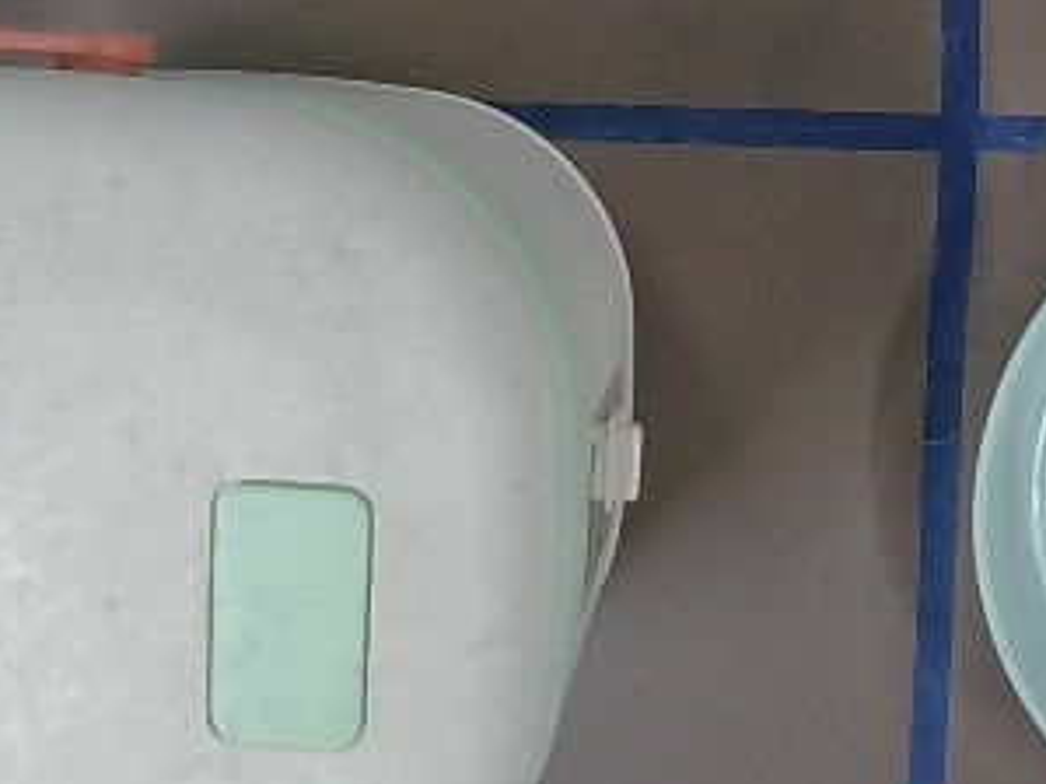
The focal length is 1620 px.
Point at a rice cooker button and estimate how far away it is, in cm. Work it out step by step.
Location: (292, 617)
Endpoints: (290, 481), (290, 750)
Apparent span = 750 - 481 = 269 px
Actual span ≈ 4.6 cm
Depth = focal length · actual span / apparent span = 1620 · 4.6 / 269 = 27.7 cm
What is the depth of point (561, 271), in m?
0.315
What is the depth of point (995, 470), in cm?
42.5
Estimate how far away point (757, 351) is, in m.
0.446
